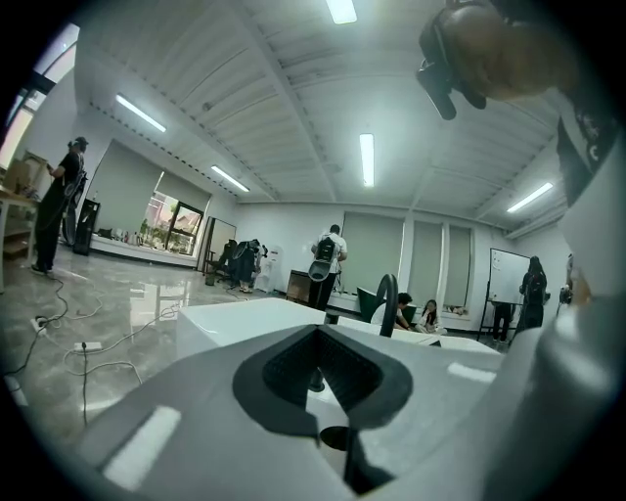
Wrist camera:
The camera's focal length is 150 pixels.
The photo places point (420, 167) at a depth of 2.12 meters.
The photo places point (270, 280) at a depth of 3.87 meters.
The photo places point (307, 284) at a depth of 3.38 meters.
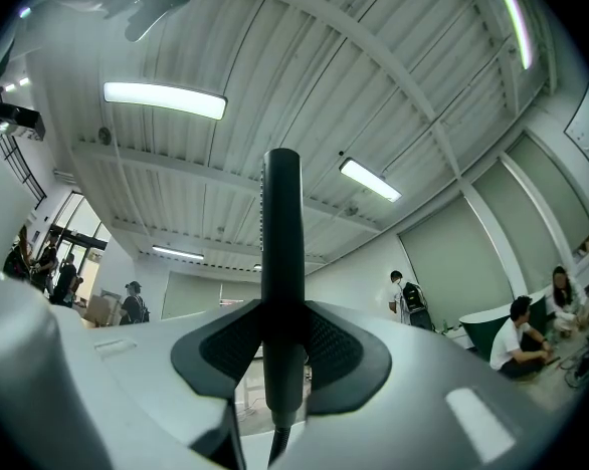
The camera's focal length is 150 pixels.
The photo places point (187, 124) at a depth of 1.16 meters.
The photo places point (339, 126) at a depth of 1.43 meters.
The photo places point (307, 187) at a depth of 2.18 meters.
